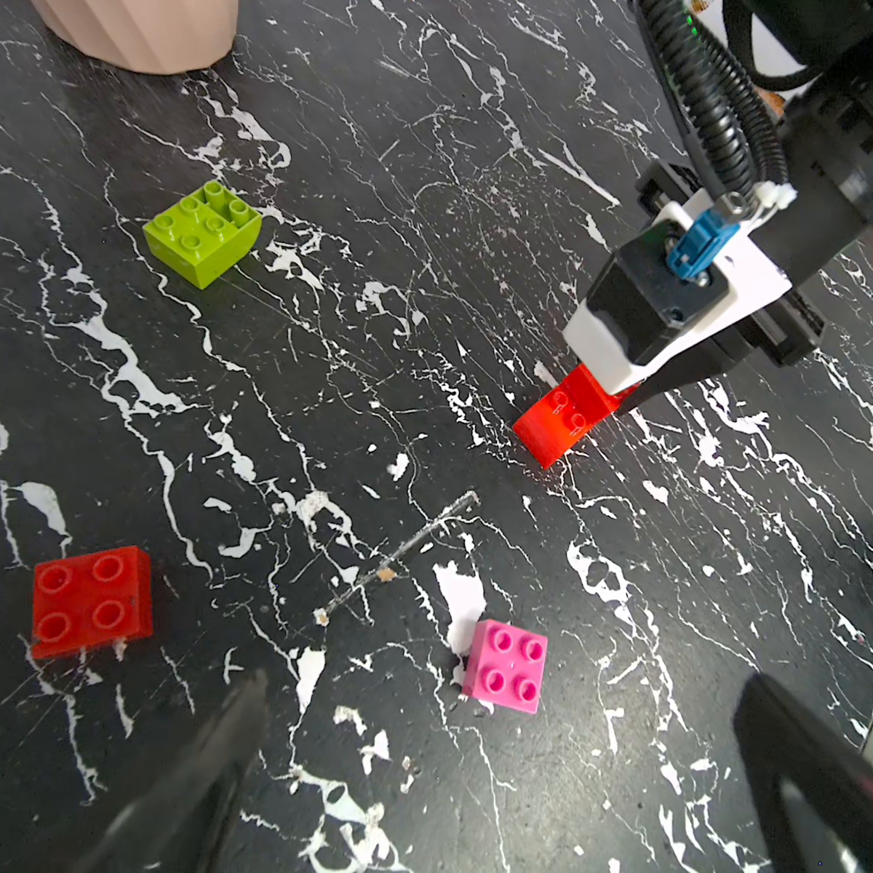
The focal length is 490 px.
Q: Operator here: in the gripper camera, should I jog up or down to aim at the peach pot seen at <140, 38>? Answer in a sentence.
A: In the camera picture, the vertical way to aim at the peach pot is up.
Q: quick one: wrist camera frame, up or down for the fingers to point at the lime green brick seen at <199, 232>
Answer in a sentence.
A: In the camera picture, the jaws need to travel toward the lime green brick seen at <199, 232> by going up.
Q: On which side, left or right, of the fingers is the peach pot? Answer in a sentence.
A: The side of the gripper that the peach pot is on is the left.
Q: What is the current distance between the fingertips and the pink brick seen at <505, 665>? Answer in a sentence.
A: Right now, the pink brick seen at <505, 665> is 5.5 in from the gripper tips.
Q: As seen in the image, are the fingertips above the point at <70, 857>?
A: Yes.
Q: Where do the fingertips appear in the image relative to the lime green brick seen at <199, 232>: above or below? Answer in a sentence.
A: The fingertips appear below the lime green brick seen at <199, 232> in the image.
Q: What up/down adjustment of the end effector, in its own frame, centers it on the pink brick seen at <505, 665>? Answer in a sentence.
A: The up/down move of the end effector in its own frame that lines it up with the pink brick seen at <505, 665> is 4.1 in down.
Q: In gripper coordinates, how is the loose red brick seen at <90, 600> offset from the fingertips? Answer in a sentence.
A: The hand-frame displacement from the fingertips to the loose red brick seen at <90, 600> is 6.1 in to the left, 2.0 in down and 2.9 in forward.
